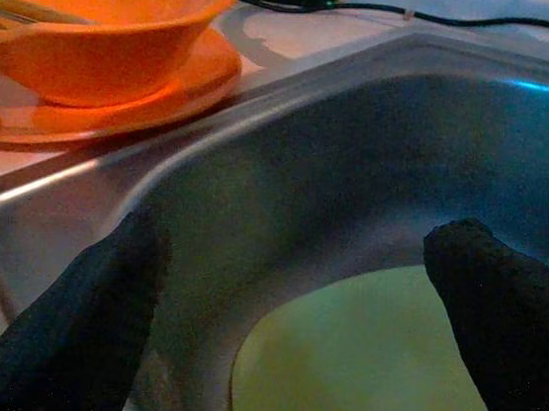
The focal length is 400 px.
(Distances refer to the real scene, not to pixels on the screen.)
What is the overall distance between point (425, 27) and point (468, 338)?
40.8 cm

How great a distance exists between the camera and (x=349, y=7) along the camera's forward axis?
1.497 ft

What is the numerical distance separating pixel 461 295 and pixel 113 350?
0.07 m

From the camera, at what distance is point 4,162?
20.7cm

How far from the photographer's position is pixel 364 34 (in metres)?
0.40

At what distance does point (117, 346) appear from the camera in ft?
0.23

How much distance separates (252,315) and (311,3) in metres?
0.38

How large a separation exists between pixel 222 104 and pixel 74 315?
217mm

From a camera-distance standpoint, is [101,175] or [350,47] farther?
[350,47]

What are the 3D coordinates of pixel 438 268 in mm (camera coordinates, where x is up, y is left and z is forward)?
(-15, -39, 94)

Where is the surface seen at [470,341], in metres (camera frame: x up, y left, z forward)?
(-0.029, -0.041, 0.082)

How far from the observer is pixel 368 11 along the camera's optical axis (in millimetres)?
452

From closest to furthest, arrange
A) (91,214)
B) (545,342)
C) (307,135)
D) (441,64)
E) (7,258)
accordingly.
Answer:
(545,342) < (7,258) < (91,214) < (307,135) < (441,64)

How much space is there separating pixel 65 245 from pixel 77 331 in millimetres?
117

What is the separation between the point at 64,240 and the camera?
0.17m

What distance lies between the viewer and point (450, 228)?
0.09 metres

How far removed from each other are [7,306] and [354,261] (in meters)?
0.28

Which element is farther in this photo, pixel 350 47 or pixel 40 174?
pixel 350 47

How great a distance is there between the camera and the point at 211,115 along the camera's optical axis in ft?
0.82

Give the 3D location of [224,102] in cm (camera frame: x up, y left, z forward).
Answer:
(6.8, 3.4, 26.5)

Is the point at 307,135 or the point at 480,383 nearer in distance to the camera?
the point at 480,383

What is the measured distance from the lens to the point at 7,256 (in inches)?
6.17

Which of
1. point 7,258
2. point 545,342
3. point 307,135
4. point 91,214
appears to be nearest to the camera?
point 545,342
